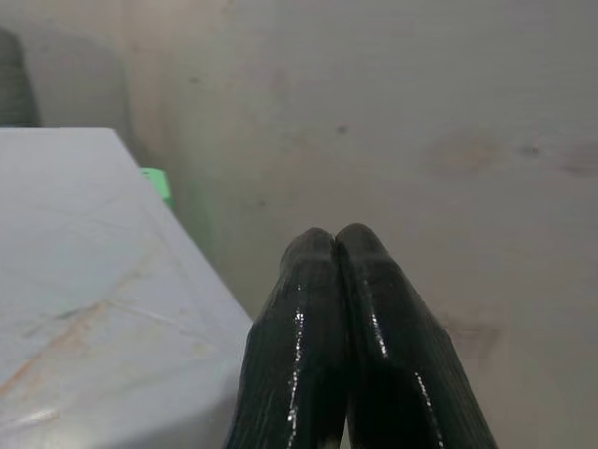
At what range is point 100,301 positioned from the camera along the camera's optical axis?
0.904 ft

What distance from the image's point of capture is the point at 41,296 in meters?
0.274

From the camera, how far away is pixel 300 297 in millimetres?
65

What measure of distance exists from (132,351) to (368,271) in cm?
22.0

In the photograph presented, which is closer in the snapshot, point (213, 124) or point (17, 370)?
point (17, 370)

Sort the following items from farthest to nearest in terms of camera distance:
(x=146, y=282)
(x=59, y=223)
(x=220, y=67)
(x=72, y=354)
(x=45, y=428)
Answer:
(x=220, y=67) → (x=59, y=223) → (x=146, y=282) → (x=72, y=354) → (x=45, y=428)

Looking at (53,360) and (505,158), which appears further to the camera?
(505,158)

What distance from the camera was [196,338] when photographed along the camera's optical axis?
0.840ft

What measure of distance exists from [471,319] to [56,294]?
0.363 metres

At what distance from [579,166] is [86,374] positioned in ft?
1.189

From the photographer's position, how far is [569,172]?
0.287 m

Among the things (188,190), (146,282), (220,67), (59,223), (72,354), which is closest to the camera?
(72,354)

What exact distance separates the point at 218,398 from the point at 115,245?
19.3 cm

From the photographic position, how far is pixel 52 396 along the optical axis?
0.693 feet

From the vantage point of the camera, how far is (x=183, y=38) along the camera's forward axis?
36.77 inches

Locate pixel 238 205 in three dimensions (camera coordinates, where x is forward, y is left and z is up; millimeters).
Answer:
(827, 129, 31)

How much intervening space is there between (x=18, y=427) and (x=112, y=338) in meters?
0.064

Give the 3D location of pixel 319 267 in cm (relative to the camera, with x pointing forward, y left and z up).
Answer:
(7.2, -0.4, -0.9)

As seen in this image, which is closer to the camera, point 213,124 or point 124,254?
point 124,254

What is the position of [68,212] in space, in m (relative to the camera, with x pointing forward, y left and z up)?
(0.408, 0.246, 0.007)

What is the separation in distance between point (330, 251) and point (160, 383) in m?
0.190

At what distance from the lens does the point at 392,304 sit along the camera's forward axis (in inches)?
2.53

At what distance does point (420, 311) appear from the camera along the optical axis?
0.065m
